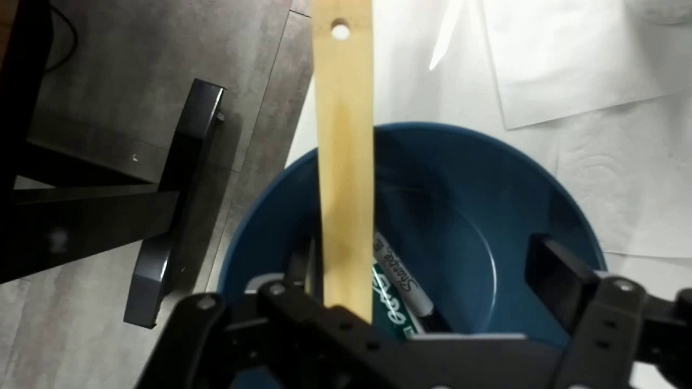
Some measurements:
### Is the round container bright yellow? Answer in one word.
No

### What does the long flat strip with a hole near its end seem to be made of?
It seems to be made of light-coloured wood.

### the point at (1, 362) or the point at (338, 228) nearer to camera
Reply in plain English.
The point at (338, 228).

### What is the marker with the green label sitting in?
The marker is in the round dark blue container.

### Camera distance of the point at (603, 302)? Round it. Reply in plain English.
Somewhere near 10 centimetres.

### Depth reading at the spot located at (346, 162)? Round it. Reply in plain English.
The depth is 16 centimetres.

